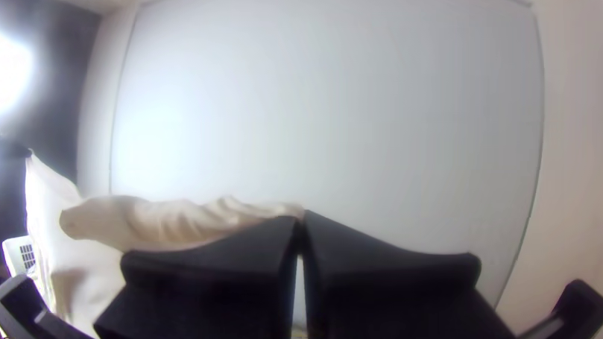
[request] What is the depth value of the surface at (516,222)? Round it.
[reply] 0.60 metres
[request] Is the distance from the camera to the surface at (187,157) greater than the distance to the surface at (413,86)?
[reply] yes
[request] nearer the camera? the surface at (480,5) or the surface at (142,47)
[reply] the surface at (480,5)
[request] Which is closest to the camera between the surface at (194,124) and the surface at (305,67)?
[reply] the surface at (305,67)
